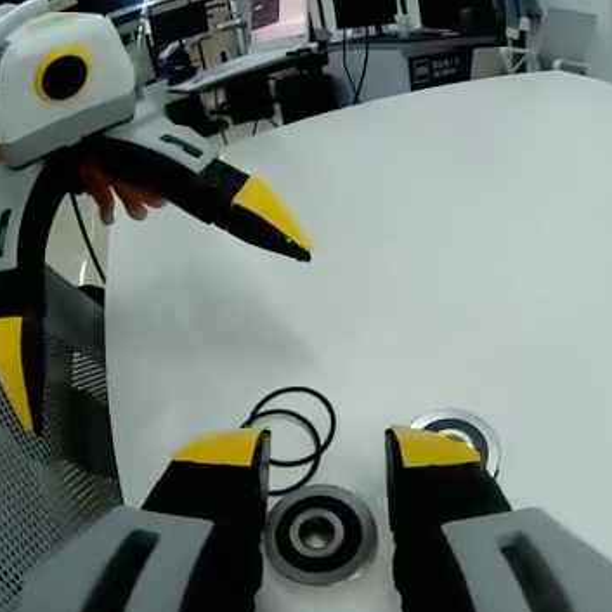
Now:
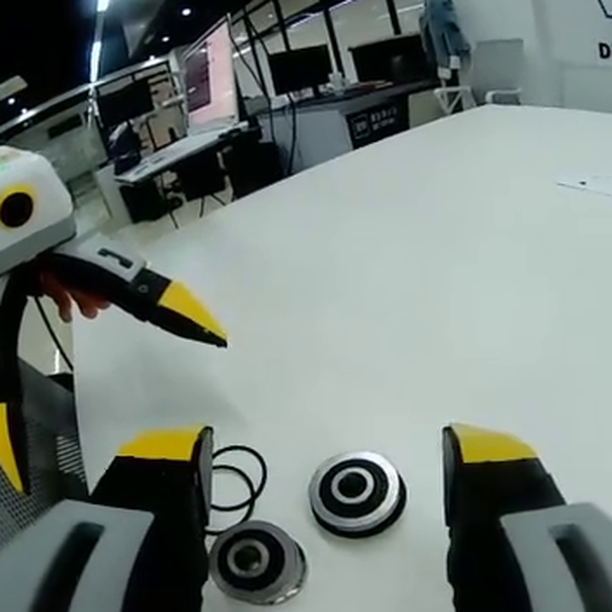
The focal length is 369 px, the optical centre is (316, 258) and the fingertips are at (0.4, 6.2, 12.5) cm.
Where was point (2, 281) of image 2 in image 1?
[35, 169]
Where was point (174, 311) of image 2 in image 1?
[251, 212]
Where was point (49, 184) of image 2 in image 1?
[109, 49]
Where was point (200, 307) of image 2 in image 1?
[281, 211]
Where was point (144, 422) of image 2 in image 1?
[187, 348]
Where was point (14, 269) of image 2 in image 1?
[52, 154]
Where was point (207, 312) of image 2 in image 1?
[289, 218]
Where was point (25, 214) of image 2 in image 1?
[75, 83]
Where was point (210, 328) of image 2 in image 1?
[293, 237]
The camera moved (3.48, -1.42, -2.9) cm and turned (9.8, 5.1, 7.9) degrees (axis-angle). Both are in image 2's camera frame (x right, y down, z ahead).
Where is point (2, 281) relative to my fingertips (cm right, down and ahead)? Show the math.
In image 1: (35, 169)
Lens distortion: too large to triangulate
Estimated depth ≈ 16.2 cm
Right of the camera ≈ -18.9 cm
Down from the camera ≈ 1.4 cm
Offset = (right, down, depth) - fingertips = (-18.9, 1.4, 16.2) - (0.4, 6.2, 12.5) = (-19.3, -4.8, 3.7) cm
Between the fingers? no
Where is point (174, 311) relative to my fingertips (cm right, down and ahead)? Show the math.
In image 1: (251, 212)
Lens distortion: too large to triangulate
Estimated depth ≈ 20.1 cm
Right of the camera ≈ -8.2 cm
Down from the camera ≈ 3.1 cm
Offset = (right, down, depth) - fingertips = (-8.2, 3.1, 20.1) - (0.4, 6.2, 12.5) = (-8.6, -3.1, 7.6) cm
Between the fingers? no
